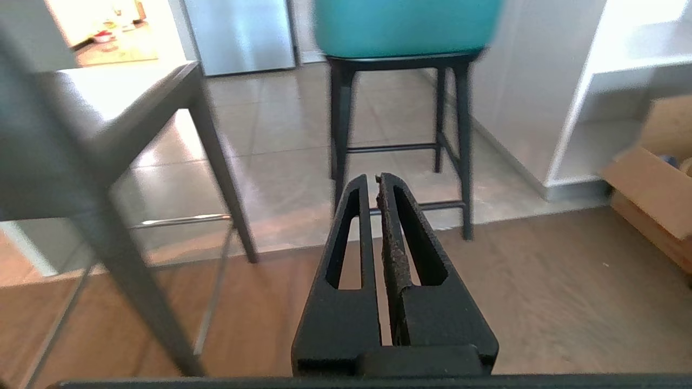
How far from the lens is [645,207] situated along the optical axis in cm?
89.4

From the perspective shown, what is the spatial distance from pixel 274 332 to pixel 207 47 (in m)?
2.03

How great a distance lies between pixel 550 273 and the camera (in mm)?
929

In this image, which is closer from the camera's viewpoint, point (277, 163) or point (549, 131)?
point (549, 131)

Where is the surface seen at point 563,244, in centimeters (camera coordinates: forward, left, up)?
(100.9, -62.9, -14.1)

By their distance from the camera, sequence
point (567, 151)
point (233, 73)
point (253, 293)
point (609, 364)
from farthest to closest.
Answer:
1. point (233, 73)
2. point (567, 151)
3. point (253, 293)
4. point (609, 364)

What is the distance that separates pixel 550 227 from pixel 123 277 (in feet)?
3.63

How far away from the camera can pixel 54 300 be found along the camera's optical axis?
0.95 metres

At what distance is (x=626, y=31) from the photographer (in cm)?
107.4

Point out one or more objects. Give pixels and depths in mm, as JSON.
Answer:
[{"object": "grey stool", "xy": [107, 123], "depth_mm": 438}]

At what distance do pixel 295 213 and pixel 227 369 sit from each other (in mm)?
535

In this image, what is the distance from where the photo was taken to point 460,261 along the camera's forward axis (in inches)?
38.89

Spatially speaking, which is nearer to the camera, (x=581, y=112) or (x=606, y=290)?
(x=606, y=290)

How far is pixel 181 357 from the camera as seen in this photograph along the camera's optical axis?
1.797ft

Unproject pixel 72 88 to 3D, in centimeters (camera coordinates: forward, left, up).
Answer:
(56.3, 45.0, 17.7)

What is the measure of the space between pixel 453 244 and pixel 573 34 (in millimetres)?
633

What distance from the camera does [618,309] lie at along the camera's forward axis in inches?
32.86

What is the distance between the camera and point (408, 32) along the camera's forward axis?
0.67 m
